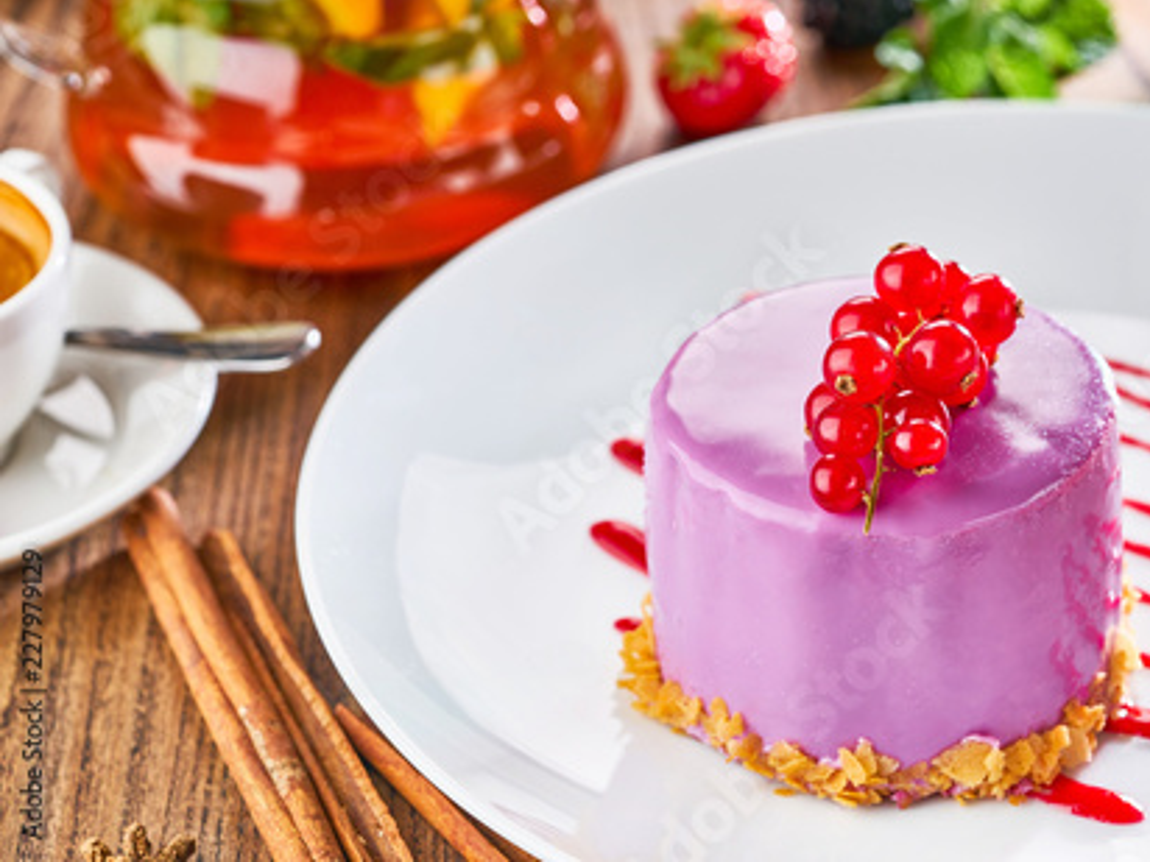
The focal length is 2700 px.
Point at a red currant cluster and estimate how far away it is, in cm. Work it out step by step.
Position in the image: (902, 372)
Edges: (822, 506), (964, 271)
Apparent size = sqrt((964 - 822)^2 + (506 - 271)^2) = 275 px
Real size: about 4.1 cm
Depth = focal length * real size / apparent size = 2700 * 4.1 / 275 = 40.3 cm
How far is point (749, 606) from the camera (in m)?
0.427
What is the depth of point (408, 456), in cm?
49.2
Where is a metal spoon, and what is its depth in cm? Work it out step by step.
Position in the image: (213, 344)
Edges: (68, 341), (319, 344)
Apparent size = sqrt((319 - 68)^2 + (344 - 341)^2) = 251 px
Real size: about 4.8 cm
Depth = focal length * real size / apparent size = 2700 * 4.8 / 251 = 51.6 cm
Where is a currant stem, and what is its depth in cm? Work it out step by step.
Position in the image: (877, 464)
Edges: (866, 534), (883, 400)
Apparent size = sqrt((883 - 866)^2 + (534 - 400)^2) = 135 px
Real size: about 2.0 cm
Depth = focal length * real size / apparent size = 2700 * 2.0 / 135 = 40.0 cm
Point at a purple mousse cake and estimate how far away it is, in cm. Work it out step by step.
Position in the image: (897, 598)
Edges: (646, 492), (1131, 654)
Apparent size = sqrt((1131 - 646)^2 + (654 - 492)^2) = 511 px
Real size: about 8.1 cm
Depth = focal length * real size / apparent size = 2700 * 8.1 / 511 = 42.8 cm
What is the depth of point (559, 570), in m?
0.477
